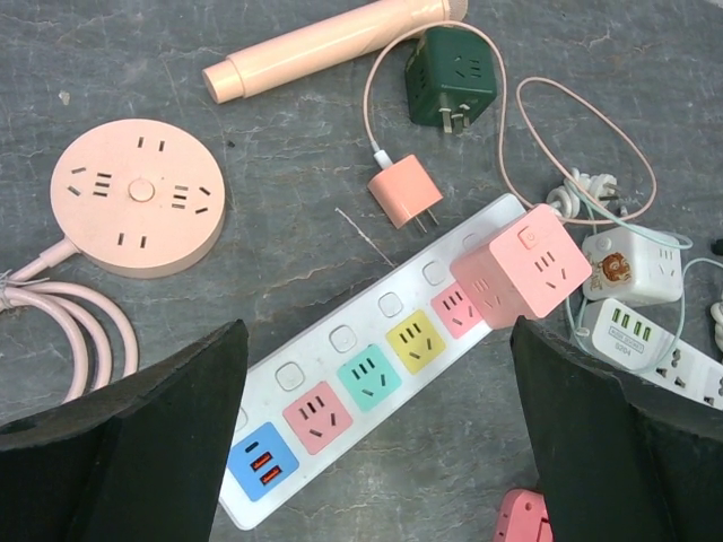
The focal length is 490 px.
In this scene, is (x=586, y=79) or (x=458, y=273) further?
(x=586, y=79)

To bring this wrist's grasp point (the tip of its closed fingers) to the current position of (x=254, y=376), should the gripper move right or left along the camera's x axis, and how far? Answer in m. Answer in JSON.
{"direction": "left", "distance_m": 0.071}

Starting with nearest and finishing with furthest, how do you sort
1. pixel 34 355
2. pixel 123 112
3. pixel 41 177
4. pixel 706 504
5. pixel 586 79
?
pixel 706 504 < pixel 34 355 < pixel 41 177 < pixel 123 112 < pixel 586 79

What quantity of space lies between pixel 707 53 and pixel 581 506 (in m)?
0.66

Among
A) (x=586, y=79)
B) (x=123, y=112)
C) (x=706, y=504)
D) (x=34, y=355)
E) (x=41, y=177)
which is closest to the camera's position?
(x=706, y=504)

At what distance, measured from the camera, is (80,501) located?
0.07 metres

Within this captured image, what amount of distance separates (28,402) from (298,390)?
0.517 ft

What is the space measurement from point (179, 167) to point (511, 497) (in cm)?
32.9

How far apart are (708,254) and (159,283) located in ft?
1.68

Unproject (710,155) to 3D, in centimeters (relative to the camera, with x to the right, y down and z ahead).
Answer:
(38.3, -12.7, 51.4)

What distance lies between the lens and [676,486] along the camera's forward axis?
6.4 cm

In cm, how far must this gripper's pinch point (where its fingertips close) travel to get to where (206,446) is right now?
5.9

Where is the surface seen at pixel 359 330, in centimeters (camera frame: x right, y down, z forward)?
(-0.1, 4.0, 33.0)

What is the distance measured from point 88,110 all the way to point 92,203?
0.282ft

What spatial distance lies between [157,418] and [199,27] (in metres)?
0.37

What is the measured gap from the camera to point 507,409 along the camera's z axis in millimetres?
378

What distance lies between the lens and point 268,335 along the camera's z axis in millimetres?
343

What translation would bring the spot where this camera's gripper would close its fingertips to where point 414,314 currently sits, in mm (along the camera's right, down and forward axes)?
(31, 12, 194)

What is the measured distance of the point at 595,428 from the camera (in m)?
0.09

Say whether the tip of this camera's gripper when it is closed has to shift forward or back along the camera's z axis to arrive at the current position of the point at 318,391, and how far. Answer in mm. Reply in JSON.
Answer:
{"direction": "forward", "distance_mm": 163}

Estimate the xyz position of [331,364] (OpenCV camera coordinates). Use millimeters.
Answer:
(-19, 61, 319)

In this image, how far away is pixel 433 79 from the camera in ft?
1.21

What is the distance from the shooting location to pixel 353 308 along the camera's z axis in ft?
1.09

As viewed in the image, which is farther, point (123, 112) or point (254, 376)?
point (123, 112)

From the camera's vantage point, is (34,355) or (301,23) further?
(301,23)

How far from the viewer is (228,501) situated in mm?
284

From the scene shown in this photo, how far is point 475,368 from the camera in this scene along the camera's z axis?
0.38m
